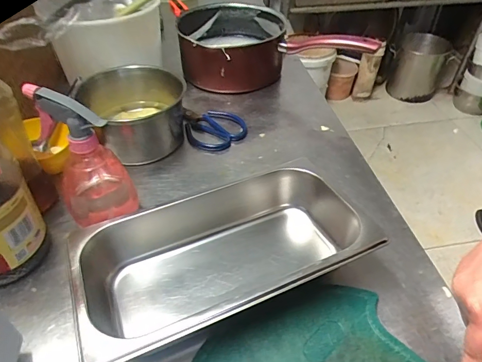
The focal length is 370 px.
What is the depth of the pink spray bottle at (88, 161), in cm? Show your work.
Opposite edges: (29, 82), (85, 227)
Physical size ≈ 19.4 cm
Size in pixels = √((85 - 29)² + (227 - 82)²) = 155 px
Depth = focal length · physical size / size in pixels = 370 · 19.4 / 155 = 46.3 cm
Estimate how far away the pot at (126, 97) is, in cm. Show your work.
Opposite edges: (75, 95), (183, 95)
Physical size ≈ 18.4 cm
Size in pixels = 183 - 75 = 108 px
Depth = focal length · physical size / size in pixels = 370 · 18.4 / 108 = 63.0 cm
